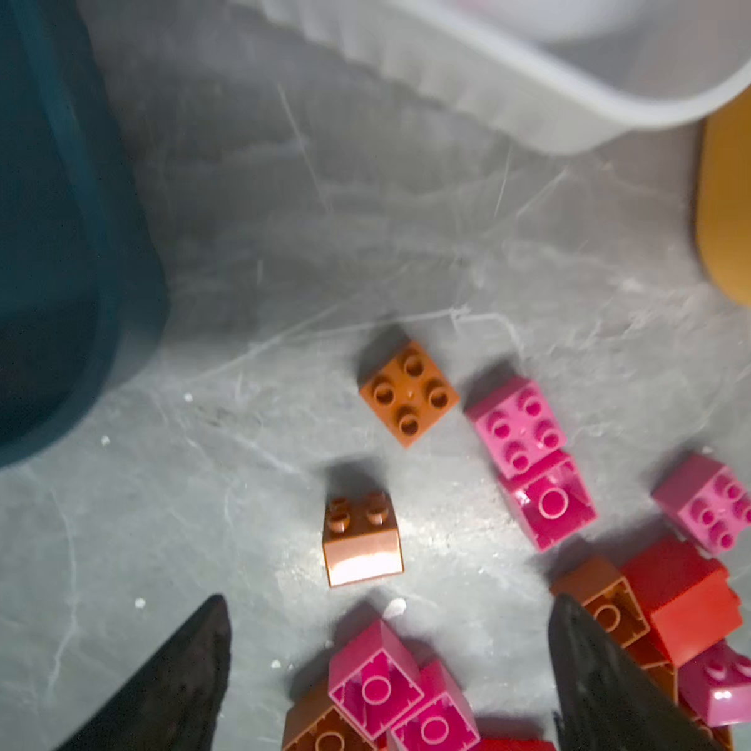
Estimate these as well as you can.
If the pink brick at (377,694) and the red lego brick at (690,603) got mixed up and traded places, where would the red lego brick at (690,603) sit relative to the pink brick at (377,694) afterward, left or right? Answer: left
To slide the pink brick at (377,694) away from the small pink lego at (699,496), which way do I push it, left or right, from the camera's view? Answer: left
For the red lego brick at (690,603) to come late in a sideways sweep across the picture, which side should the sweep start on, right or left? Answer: left
